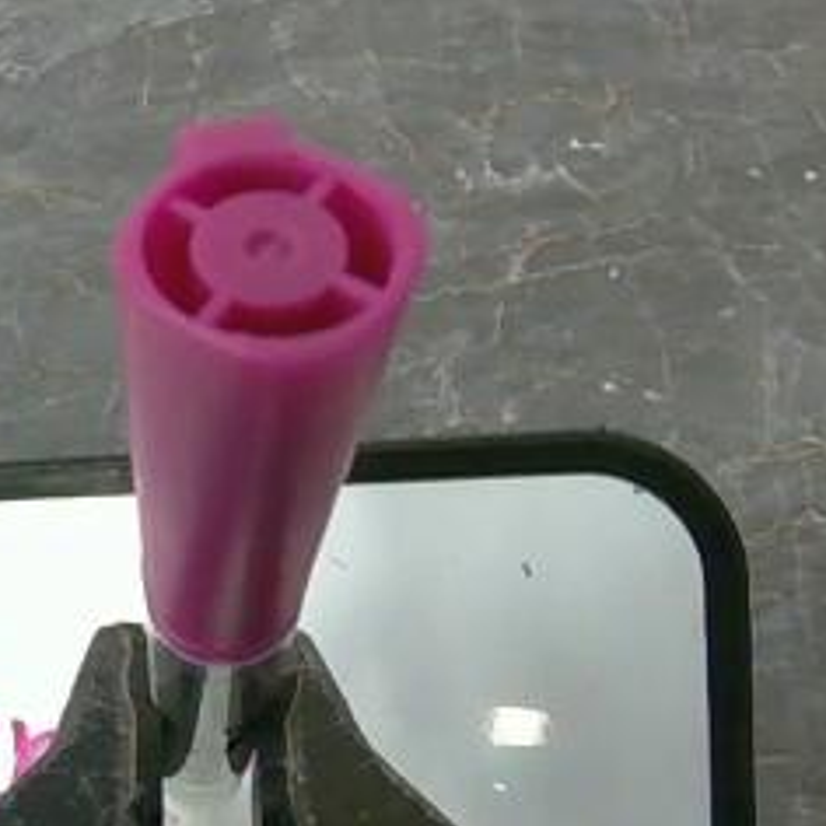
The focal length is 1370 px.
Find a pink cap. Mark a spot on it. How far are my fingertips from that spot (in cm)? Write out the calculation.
Where the fingertips would meet: pixel (214, 667), depth ≈ 14.9 cm
Pink cap: pixel (253, 407), depth ≈ 6.1 cm
Ahead = object depth − fingertip depth = 6.1 − 14.9 = -8.8 cm
Right of the fingertips ≈ 0.3 cm
Down from the fingertips ≈ -2.2 cm
Total distance = √(ahead² + right² + down²) = √((-8.8)² + 0.3² + (-2.2)²) = 9.1 cm
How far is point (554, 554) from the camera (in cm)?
18.4
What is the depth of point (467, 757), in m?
0.193
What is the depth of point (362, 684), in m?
0.195
